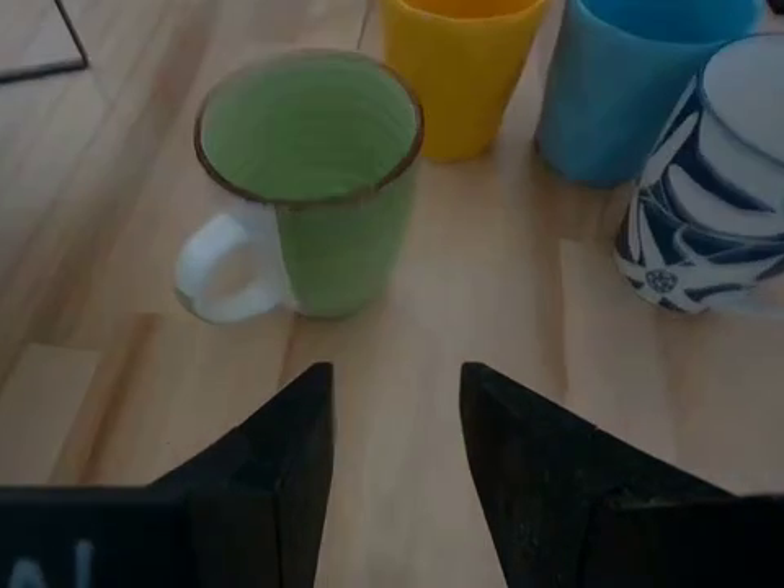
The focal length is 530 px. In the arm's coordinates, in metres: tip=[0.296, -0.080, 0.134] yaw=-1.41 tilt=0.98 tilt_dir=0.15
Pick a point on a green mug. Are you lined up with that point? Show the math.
Green mug: at (312, 177)
Where the gripper would land if it went straight down: (376, 536)
Error right in the image: about -0.030 m
Error up in the image: about 0.146 m
Image right, in the arm's axes = (cos(yaw), sin(yaw)) = (cos(-1.41), sin(-1.41)) = (0.160, -0.987)
Image up, in the arm's axes = (-sin(yaw), cos(yaw)) = (0.987, 0.160)
Move = error right * image right + error up * image up = -0.030 * (0.160, -0.987) + 0.146 * (0.987, 0.160) = (0.139, 0.053) m
Goal = tip + move = (0.296, -0.080) + (0.139, 0.053) = (0.435, -0.027) m
Distance to move = sqrt(0.139^2 + 0.053^2) = 0.149 m
Lined up (within 0.02 m)? 0.149 >= 0.02, so no
